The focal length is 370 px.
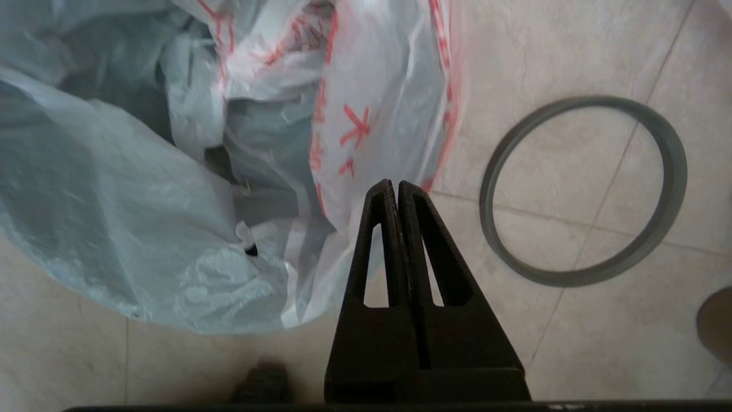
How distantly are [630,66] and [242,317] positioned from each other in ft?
1.539

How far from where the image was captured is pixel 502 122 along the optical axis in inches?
17.30

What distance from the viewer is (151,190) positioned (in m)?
0.201

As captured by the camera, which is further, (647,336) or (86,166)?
(647,336)

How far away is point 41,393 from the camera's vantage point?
57.5cm

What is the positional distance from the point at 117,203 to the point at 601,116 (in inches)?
19.50

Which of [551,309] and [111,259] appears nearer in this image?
[111,259]

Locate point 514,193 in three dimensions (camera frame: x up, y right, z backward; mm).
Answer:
(18, 189, -473)

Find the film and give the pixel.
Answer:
(123, 99)

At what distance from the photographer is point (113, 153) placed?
0.649 feet

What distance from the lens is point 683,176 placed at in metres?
0.461

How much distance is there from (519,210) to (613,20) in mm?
232

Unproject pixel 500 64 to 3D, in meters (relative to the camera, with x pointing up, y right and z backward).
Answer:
(0.160, 0.149, -0.412)

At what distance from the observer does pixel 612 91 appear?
1.380ft

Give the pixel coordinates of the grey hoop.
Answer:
(676, 172)

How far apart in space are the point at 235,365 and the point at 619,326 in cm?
57.3

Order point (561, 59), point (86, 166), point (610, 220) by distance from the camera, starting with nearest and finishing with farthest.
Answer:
1. point (86, 166)
2. point (561, 59)
3. point (610, 220)

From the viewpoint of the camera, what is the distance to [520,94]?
0.426 metres

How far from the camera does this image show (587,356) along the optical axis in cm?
55.0
